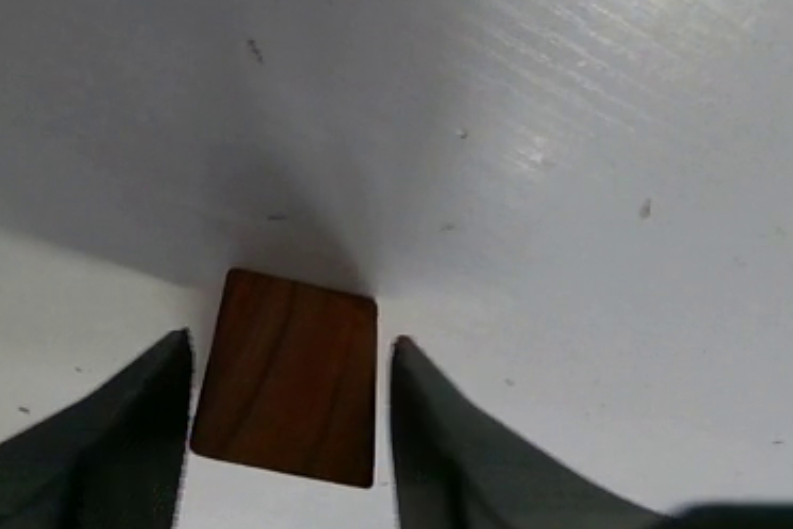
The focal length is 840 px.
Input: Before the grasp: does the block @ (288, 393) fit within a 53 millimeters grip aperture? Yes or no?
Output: yes
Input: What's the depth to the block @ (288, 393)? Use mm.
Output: 141 millimeters
